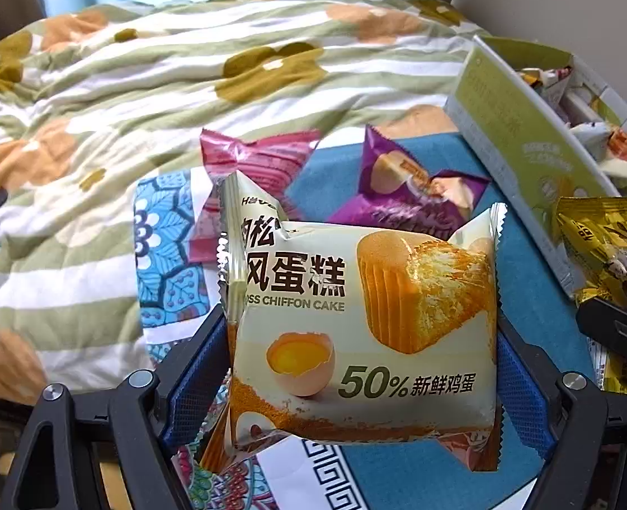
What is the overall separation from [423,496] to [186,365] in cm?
22.9

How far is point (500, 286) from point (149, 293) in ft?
1.044

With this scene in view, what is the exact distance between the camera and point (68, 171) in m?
0.539

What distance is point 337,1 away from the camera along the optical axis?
82.5 centimetres

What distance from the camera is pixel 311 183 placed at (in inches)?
13.24

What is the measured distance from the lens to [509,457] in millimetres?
217

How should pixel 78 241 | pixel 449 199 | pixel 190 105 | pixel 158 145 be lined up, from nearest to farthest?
1. pixel 449 199
2. pixel 78 241
3. pixel 158 145
4. pixel 190 105

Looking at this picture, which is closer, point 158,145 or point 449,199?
point 449,199

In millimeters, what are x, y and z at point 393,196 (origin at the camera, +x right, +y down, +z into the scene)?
(63, -46, 263)

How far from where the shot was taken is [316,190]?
33.2 cm

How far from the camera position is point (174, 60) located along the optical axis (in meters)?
0.658

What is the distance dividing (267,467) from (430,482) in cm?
12.2

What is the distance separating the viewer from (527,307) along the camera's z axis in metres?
0.283

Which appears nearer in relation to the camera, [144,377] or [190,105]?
[144,377]

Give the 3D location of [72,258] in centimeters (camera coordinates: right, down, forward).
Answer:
(-40.3, 1.8, 47.0)

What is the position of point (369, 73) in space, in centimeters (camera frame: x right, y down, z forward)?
(11.7, -40.5, 68.6)

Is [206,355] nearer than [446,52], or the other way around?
[206,355]

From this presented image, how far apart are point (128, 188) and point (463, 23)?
112.2 cm

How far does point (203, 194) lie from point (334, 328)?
0.894 feet

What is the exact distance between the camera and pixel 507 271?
30.1 centimetres

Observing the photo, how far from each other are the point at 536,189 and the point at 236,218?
30.7cm

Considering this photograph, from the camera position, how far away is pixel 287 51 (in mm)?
705

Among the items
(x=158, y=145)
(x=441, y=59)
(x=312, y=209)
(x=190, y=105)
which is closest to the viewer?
(x=312, y=209)
